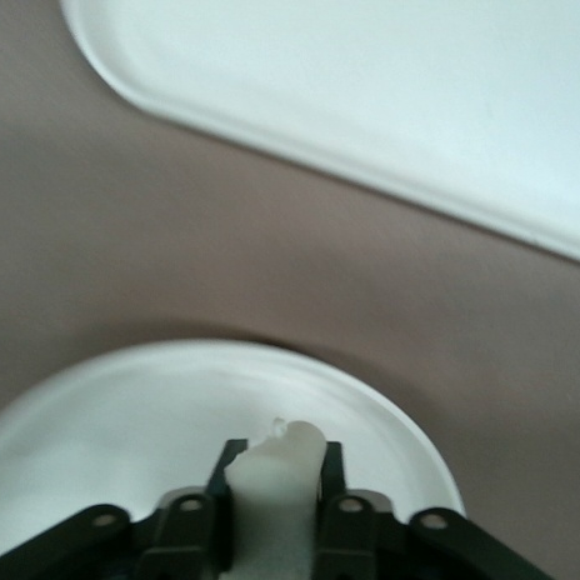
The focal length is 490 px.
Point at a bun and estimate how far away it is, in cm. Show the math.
Pixel: (278, 495)
Edges: (233, 509), (315, 513)
Apparent size = √((315 - 233)² + (513 - 509)²) = 82 px
Physical size ≈ 2.1 cm
Depth = focal length × physical size / apparent size = 490 × 2.1 / 82 = 12.5 cm
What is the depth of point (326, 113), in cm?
16.5
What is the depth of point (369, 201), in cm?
17.8
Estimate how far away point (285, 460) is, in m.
0.124
